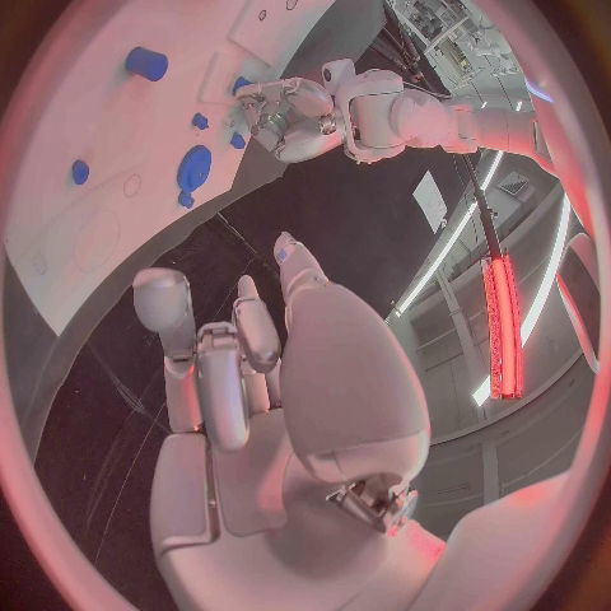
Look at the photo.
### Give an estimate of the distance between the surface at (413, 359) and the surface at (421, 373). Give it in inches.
Estimated: 13.1 inches.

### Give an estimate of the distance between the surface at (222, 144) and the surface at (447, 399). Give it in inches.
Estimated: 125.6 inches.

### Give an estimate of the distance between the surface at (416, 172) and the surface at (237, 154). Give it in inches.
Estimated: 46.2 inches.

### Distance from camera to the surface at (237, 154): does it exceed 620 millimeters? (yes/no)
no

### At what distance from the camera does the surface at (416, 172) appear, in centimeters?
It's 86.1 centimeters away.

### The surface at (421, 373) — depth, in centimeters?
Estimated at 226.8 centimeters.

